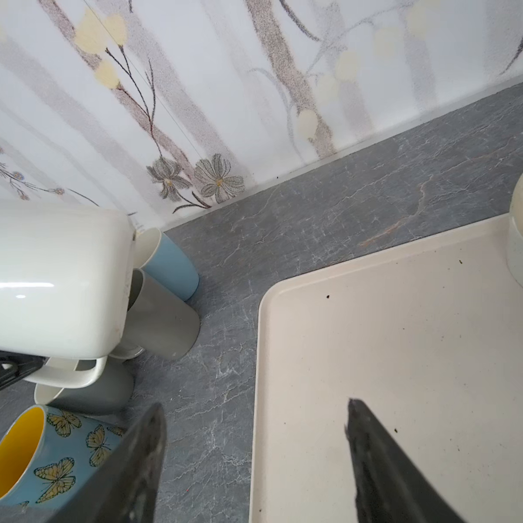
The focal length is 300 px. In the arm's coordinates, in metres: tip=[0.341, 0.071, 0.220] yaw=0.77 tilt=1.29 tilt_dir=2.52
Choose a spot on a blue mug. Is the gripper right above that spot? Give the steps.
Blue mug: at (162, 260)
Spot straight below the gripper: (398, 496)
Offset right in the image ≈ -0.221 m
Offset up in the image ≈ 0.260 m
Image right, in the arm's axes = (cos(yaw), sin(yaw)) = (cos(0.77), sin(0.77)) = (0.718, 0.696)
Image up, in the arm's axes = (-sin(yaw), cos(yaw)) = (-0.696, 0.718)
Move = offset right × image right + offset up × image up = -0.221 × (0.718, 0.696) + 0.260 × (-0.696, 0.718) = (-0.340, 0.033) m
Target = tip + move = (0.341, 0.071) + (-0.340, 0.033) = (0.001, 0.104) m
Distance to move = √((-0.340)² + 0.033²) = 0.342 m
Lined up (within 0.02 m)? 0.342 ≥ 0.02, so no
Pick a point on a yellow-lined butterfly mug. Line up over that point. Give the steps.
Yellow-lined butterfly mug: at (51, 451)
Spot straight below the gripper: (398, 496)
Offset right in the image ≈ -0.310 m
Offset up in the image ≈ 0.046 m
Image right, in the arm's axes = (cos(yaw), sin(yaw)) = (cos(0.77), sin(0.77)) = (0.718, 0.696)
Image up, in the arm's axes = (-sin(yaw), cos(yaw)) = (-0.696, 0.718)
Move = offset right × image right + offset up × image up = -0.310 × (0.718, 0.696) + 0.046 × (-0.696, 0.718) = (-0.255, -0.183) m
Target = tip + move = (0.341, 0.071) + (-0.255, -0.183) = (0.086, -0.112) m
Distance to move = √((-0.255)² + (-0.183)²) = 0.314 m
Already lined up (within 0.02 m)? 0.314 ≥ 0.02, so no
